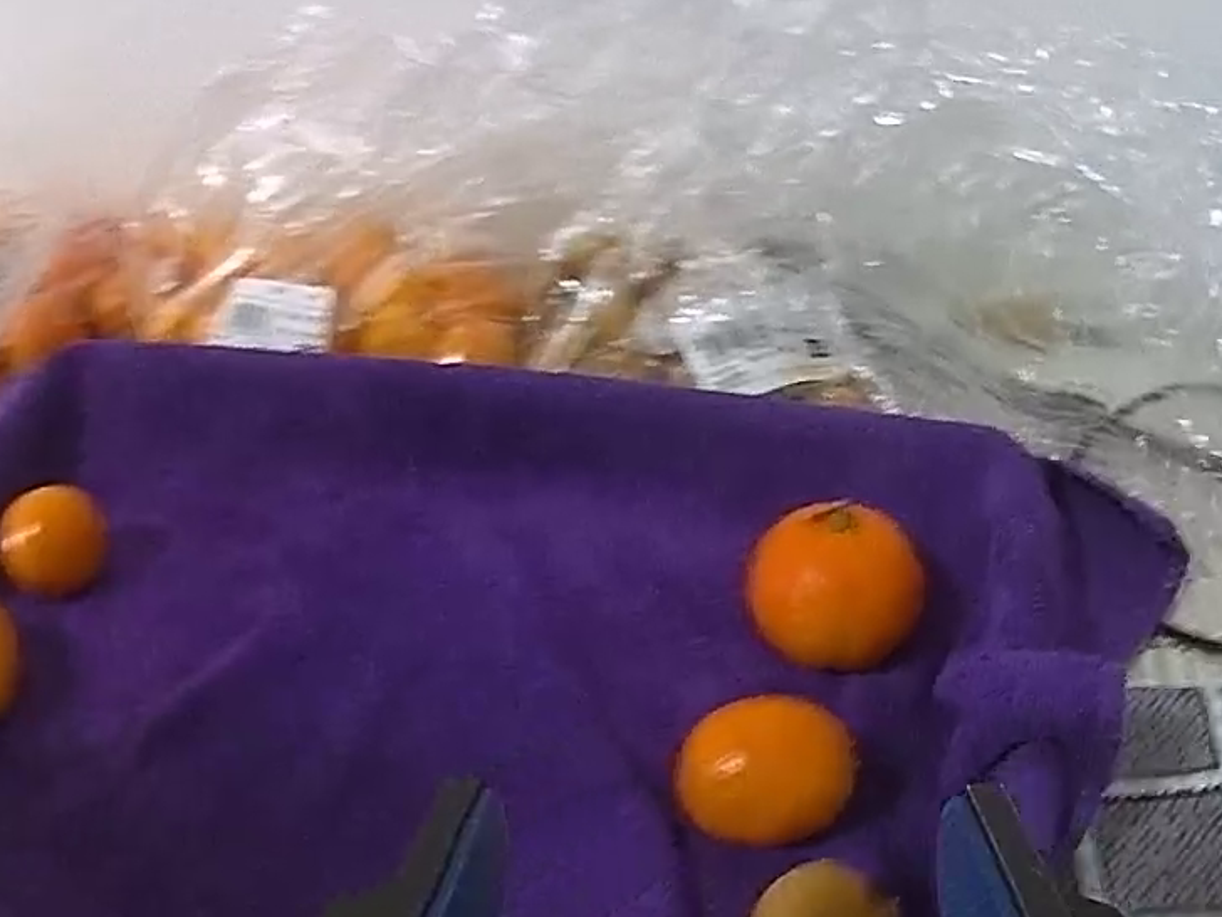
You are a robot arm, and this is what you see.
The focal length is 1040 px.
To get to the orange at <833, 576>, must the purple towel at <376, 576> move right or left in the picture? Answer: right
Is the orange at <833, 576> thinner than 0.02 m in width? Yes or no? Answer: no
